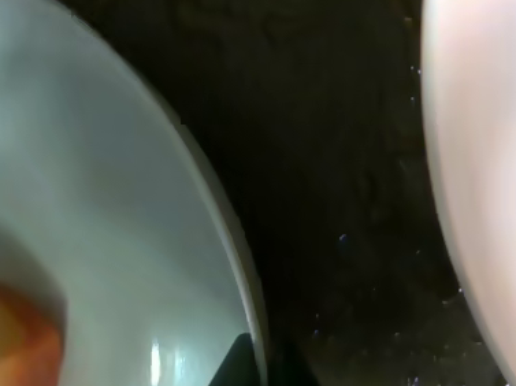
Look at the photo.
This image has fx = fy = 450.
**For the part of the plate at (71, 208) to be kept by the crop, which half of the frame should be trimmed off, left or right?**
Right.

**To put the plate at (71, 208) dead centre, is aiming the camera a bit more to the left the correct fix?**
Yes.

